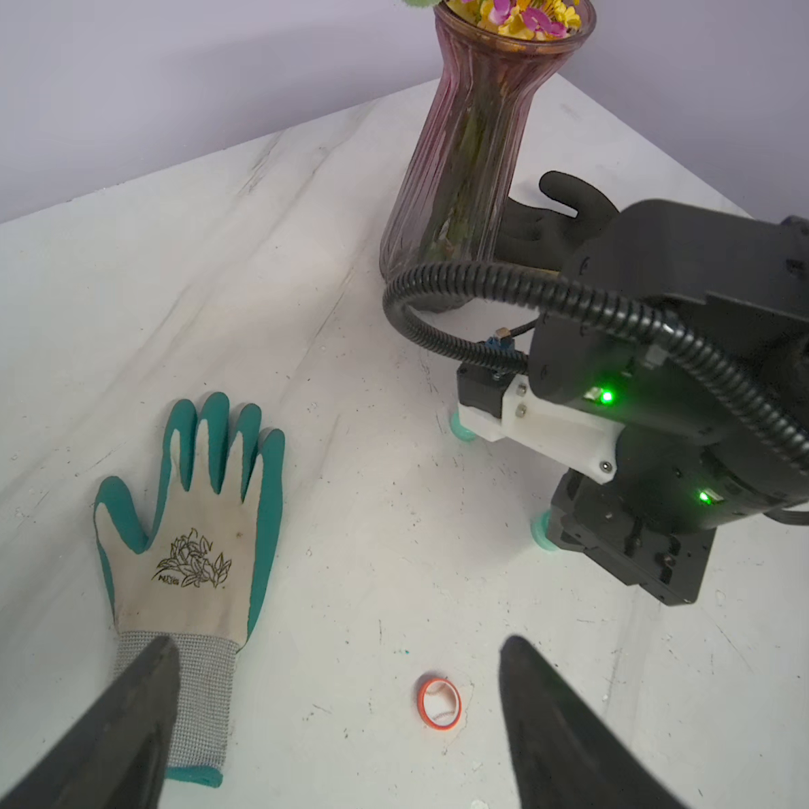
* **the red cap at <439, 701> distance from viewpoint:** 28 centimetres.
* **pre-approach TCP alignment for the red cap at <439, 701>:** Right 6 centimetres, then down 19 centimetres.
